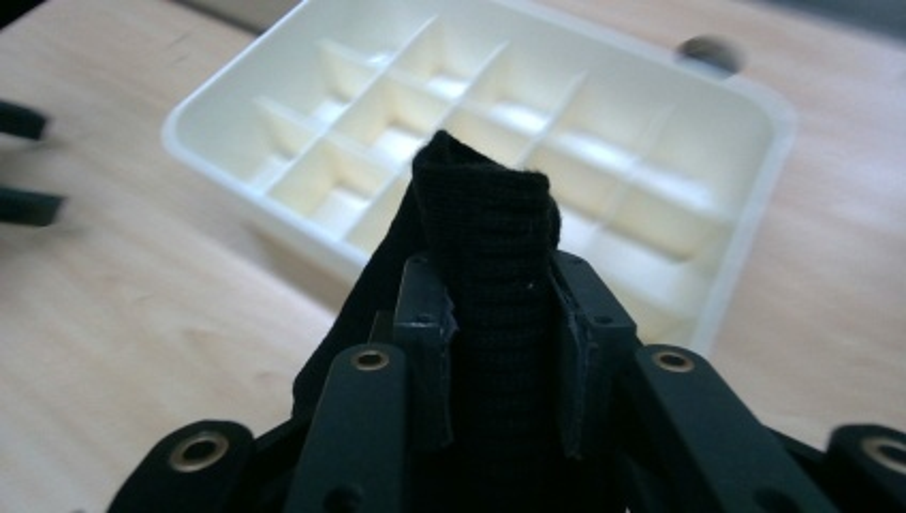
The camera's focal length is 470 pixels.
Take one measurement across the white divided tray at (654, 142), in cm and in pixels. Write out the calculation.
Physical size ≈ 30.7 cm
Opposite edges: (196, 93), (761, 207)
Apparent size = √((761 − 196)² + (207 − 93)²) = 576 px
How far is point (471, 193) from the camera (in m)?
0.08
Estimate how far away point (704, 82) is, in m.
0.26
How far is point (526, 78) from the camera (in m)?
0.33
